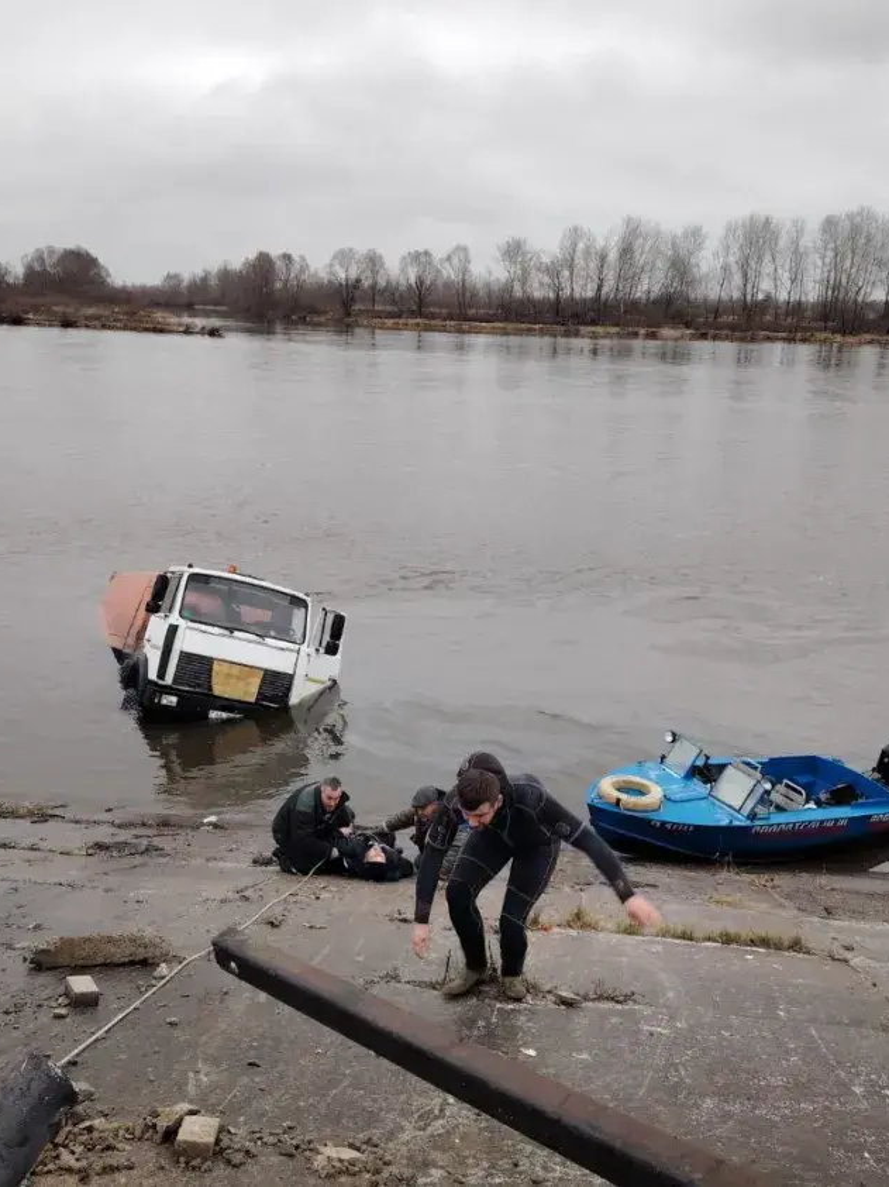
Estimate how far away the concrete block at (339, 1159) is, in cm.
475.8
